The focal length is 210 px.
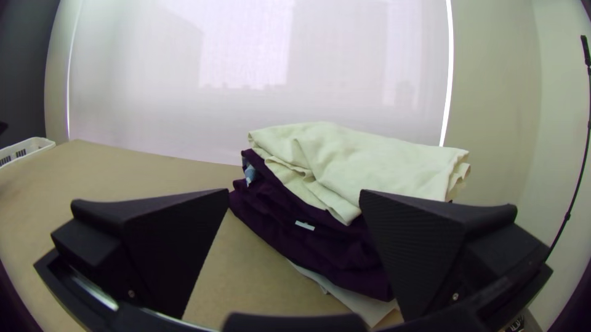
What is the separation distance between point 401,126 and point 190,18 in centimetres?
83.1

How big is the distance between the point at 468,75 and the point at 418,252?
35.77 inches

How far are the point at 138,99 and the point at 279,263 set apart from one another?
78.6 cm

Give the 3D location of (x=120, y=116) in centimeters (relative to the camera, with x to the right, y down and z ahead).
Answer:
(-74.1, -10.4, 66.0)

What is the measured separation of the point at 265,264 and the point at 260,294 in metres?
0.049

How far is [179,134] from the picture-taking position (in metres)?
0.671

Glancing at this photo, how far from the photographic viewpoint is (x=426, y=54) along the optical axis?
0.603 meters

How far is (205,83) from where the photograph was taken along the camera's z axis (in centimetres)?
63.6

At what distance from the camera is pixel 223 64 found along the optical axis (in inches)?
24.51

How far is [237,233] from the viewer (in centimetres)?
28.6

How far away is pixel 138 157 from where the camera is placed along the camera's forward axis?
0.506 m

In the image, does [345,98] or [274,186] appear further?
[345,98]

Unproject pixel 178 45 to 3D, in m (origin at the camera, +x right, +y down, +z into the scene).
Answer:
(-0.412, -0.335, 0.606)

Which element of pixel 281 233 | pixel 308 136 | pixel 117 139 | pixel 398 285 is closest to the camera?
pixel 398 285

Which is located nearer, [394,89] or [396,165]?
[396,165]

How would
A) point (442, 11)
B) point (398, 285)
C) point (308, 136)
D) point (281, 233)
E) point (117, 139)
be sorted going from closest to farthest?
point (398, 285) < point (281, 233) < point (308, 136) < point (442, 11) < point (117, 139)

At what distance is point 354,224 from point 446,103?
0.722 metres

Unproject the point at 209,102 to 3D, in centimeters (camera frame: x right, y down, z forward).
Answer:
(-28.4, -12.7, 64.9)

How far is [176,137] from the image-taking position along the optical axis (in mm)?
674

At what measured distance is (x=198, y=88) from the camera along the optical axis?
639 mm

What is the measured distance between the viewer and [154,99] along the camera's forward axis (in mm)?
646

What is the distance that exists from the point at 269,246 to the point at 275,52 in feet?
1.795
